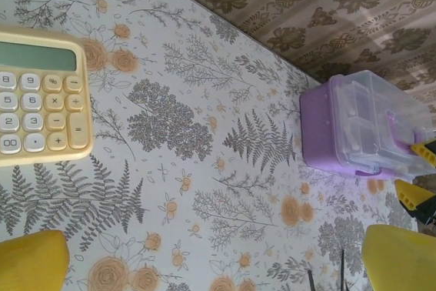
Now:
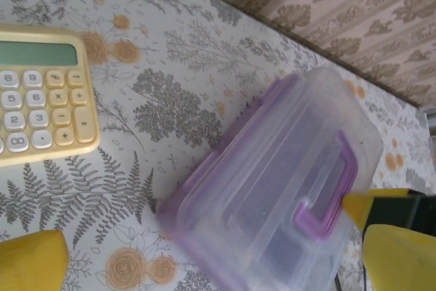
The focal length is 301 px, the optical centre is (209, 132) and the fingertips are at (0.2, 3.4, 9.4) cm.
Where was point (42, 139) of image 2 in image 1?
[35, 143]
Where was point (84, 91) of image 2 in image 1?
[81, 98]
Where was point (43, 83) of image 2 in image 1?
[40, 86]
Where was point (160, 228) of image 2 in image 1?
[145, 238]
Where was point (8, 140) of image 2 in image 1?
[0, 141]
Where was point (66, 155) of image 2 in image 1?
[57, 159]
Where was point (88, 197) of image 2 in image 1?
[75, 203]
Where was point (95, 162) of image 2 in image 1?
[86, 168]
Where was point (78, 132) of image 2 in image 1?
[71, 137]
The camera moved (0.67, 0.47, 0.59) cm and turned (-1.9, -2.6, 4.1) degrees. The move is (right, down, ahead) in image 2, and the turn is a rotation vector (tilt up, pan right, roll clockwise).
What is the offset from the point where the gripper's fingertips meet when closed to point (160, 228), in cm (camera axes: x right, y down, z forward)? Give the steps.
In image 1: (145, 238)
Lens distortion: small
With the camera's turn undone = (145, 238) rotated by (1.9, 2.6, -4.1) degrees = (167, 230)
Disparity in x = 167 - 160 = 7 px, too small to triangulate
Estimated depth ≈ 32.7 cm
Right of the camera = (x - centre x) × depth / focal length = (160 - 209) × 32.7 / 301 = -5.3 cm
Down from the camera = (y - centre y) × depth / focal length = (228 - 132) × 32.7 / 301 = 10.4 cm
Offset = (right, down, depth) - fingertips = (-5.3, 10.4, 32.7) - (0.2, 3.4, 9.4) = (-5.5, 7.0, 23.3) cm
If I closed now, would that point be between the fingertips? no
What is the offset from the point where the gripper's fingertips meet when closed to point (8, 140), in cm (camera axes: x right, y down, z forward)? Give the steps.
In image 1: (0, 141)
Lens distortion: small
With the camera's turn undone = (0, 141) rotated by (1.9, 2.6, -4.1) degrees = (21, 145)
Disparity in x = 21 - 8 = 13 px
Pixels from centre = 21 - 209 = -188 px
Depth = (focal length × move right - pixels from centre × move ahead) / disparity = (301 × 0.67 - (-188) × 0.59) / 13 = (201.67 - (-110.92)) / 13 = 312.59 / 13 = 24.0 cm
Right of the camera ≈ -16.3 cm
Down from the camera ≈ 0.6 cm
Offset = (right, down, depth) - fingertips = (-16.3, 0.6, 24.0) - (0.2, 3.4, 9.4) = (-16.5, -2.8, 14.6) cm
If I closed now, would that point be between the fingertips? no
